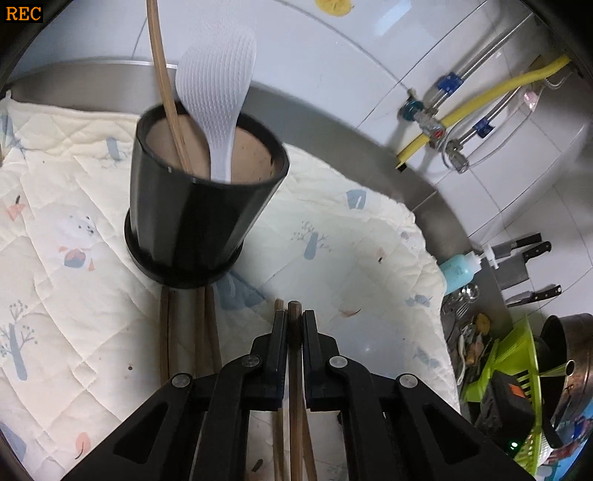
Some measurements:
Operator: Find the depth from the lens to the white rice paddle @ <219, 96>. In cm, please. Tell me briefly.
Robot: I'd say 12.2 centimeters.
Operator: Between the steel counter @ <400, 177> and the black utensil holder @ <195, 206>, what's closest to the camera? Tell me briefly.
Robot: I'd say the black utensil holder.
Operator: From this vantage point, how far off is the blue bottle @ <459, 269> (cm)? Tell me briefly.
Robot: Roughly 38.7 centimeters from the viewpoint.
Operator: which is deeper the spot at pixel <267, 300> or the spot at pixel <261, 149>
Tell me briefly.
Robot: The spot at pixel <267, 300>.
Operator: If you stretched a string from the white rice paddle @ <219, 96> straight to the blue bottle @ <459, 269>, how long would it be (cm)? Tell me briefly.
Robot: Around 49.2 centimeters.
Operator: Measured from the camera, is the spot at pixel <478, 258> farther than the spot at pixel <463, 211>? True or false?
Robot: False
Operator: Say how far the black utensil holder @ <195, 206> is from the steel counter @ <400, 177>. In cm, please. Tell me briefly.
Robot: About 42.0 centimeters, straight-line.
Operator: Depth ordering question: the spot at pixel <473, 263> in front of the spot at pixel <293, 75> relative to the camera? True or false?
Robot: False
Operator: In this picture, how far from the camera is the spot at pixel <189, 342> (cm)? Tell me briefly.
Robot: Approximately 15.0 centimeters.
